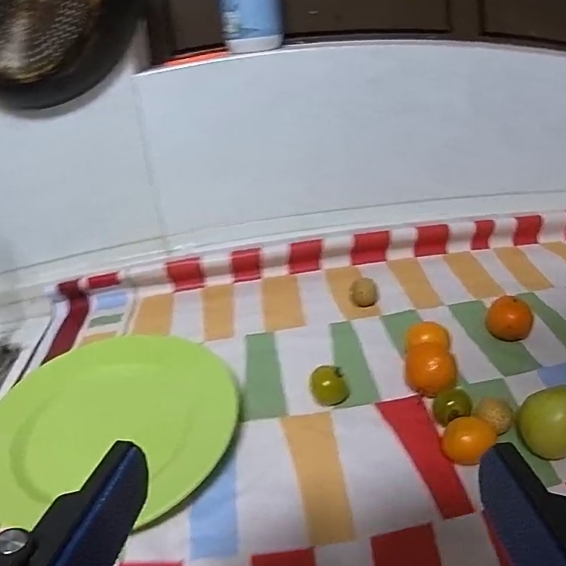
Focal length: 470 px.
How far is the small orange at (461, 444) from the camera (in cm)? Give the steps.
Physical span ≈ 3.2 cm
Edges: (449, 458), (483, 420)
Span in the image = √((483 - 449)² + (458 - 420)²) = 51 px
Distance = focal length · physical span / span in the image = 470 · 3.2 / 51 = 29.5 cm
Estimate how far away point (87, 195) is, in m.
0.46
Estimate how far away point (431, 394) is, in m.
0.33
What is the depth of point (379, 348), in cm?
39.4
